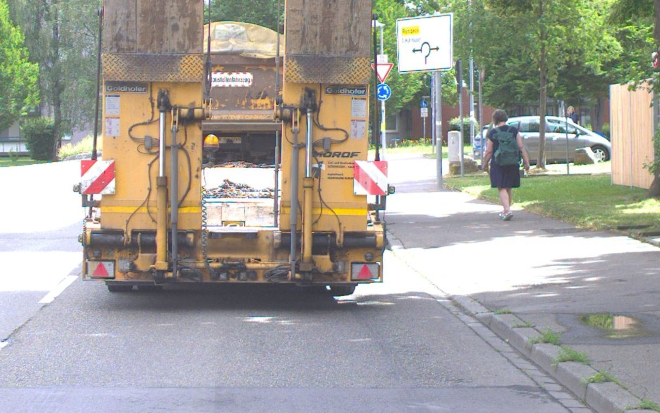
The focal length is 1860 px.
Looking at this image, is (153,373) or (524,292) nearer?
(153,373)

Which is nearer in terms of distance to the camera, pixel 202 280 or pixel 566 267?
pixel 202 280

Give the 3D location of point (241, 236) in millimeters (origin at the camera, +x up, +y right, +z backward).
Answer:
(-241, -725, -15184)

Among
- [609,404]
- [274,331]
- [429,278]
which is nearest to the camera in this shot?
[609,404]

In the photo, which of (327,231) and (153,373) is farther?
(327,231)

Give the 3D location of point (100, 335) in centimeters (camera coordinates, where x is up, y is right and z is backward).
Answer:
(-97, -173, -1400)

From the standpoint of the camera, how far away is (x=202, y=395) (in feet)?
35.8

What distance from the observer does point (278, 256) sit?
15.2 metres

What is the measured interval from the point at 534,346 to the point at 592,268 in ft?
21.0

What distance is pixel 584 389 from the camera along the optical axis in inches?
442

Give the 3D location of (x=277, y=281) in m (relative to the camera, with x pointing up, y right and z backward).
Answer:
(-0.61, -0.43, -15.29)

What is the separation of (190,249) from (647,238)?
936 centimetres

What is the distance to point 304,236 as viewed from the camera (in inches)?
599

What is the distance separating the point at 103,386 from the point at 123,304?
17.3 feet

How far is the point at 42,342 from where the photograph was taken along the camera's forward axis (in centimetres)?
1347

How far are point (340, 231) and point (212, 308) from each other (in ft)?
5.06

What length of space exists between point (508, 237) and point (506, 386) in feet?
43.0

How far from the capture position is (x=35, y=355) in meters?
12.8

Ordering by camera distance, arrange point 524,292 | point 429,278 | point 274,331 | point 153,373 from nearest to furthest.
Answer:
point 153,373 → point 274,331 → point 524,292 → point 429,278

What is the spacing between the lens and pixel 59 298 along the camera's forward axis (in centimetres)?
1678

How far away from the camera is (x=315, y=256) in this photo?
596 inches

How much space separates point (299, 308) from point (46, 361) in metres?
4.07

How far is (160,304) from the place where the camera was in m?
16.5
